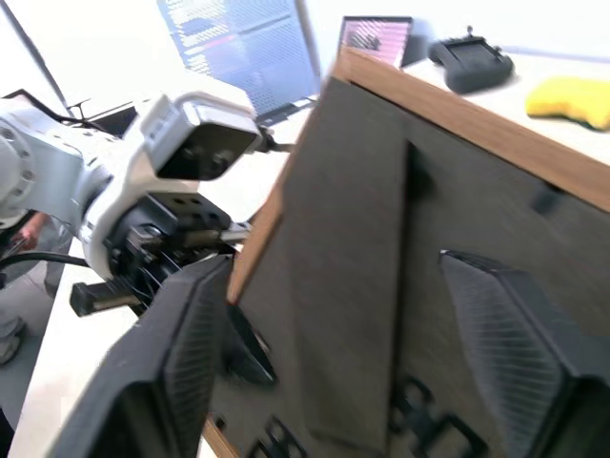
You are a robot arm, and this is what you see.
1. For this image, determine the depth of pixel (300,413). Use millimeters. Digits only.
144
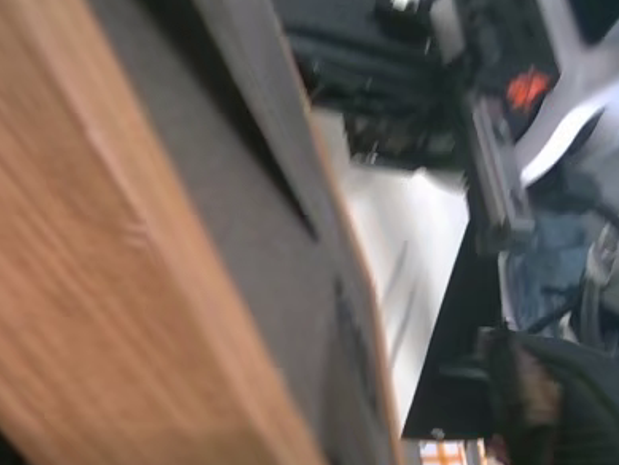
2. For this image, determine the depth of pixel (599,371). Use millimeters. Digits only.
78
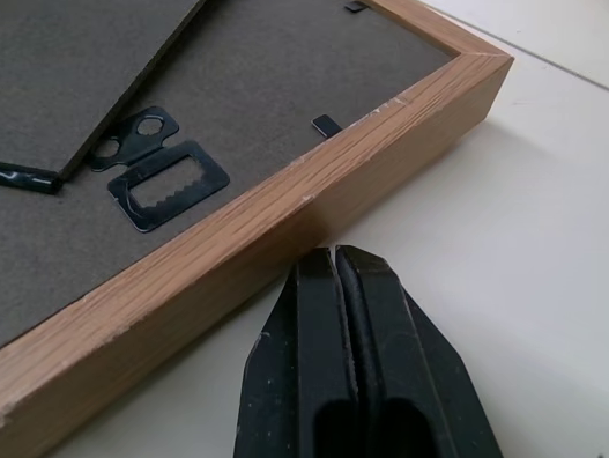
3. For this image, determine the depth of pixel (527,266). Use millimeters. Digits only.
103
